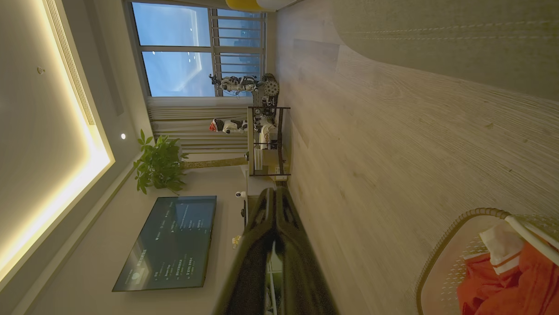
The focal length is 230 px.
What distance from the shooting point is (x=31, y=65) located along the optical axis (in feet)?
7.276

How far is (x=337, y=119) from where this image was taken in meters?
1.248

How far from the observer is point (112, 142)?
3340 mm

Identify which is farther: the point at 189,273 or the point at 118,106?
the point at 118,106

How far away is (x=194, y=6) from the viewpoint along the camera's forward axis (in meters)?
3.141

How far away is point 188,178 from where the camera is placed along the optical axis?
3447mm

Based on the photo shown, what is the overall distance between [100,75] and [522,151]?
4.030m

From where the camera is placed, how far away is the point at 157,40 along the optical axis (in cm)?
345.3

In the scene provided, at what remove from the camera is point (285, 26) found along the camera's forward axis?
2.599 metres

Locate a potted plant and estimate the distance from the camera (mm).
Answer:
(158, 164), 3435 mm

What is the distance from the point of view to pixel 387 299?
2.779ft

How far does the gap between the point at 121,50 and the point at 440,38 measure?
4060 millimetres

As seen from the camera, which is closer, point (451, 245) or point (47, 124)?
point (451, 245)

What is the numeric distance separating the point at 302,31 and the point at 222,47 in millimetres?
2147

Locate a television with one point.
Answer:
(168,243)

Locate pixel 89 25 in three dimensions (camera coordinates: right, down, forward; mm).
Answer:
(-2375, -1650, 2754)

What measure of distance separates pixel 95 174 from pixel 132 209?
2.534 ft

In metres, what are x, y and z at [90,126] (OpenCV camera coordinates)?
(-2.528, -0.419, 2.993)

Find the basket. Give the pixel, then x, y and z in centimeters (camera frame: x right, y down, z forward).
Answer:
(444,250), at (29.9, 16.8, 42.2)

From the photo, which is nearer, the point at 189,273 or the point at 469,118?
the point at 469,118
